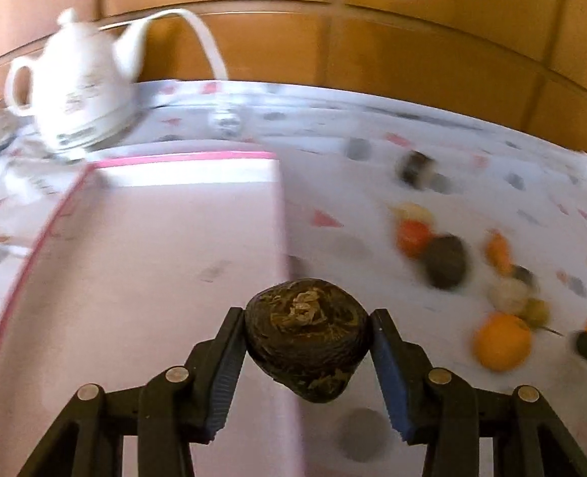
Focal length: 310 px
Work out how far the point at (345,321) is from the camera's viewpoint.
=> 10.3 centimeters
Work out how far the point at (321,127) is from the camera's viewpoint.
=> 38.0 centimeters
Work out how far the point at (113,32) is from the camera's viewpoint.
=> 35.5 centimeters
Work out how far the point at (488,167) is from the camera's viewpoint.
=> 33.1 centimeters
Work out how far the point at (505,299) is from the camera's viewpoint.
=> 19.3 centimeters
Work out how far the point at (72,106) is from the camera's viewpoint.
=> 27.7 centimeters
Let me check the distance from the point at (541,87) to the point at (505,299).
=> 46.5 centimeters
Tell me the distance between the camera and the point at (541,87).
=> 37.5 centimeters
